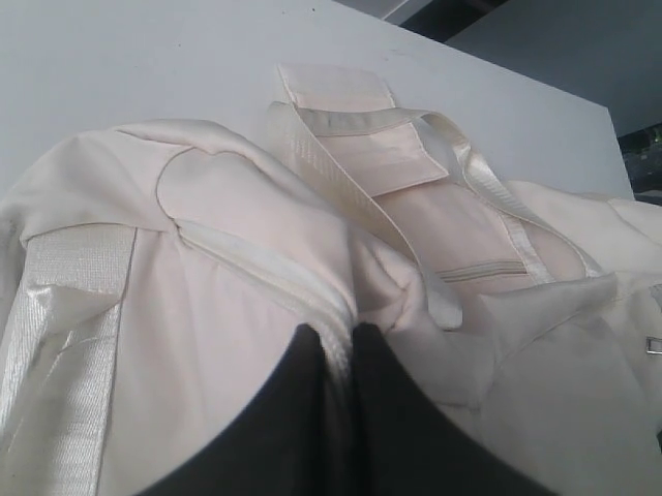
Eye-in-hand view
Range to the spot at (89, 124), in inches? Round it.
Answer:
11 inches
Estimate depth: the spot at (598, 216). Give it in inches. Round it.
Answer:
17 inches
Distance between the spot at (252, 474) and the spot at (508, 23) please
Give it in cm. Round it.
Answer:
155 centimeters
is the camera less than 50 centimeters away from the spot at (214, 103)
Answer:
yes
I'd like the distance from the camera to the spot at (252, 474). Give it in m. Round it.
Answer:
0.06 meters
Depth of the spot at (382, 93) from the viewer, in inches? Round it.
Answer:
17 inches
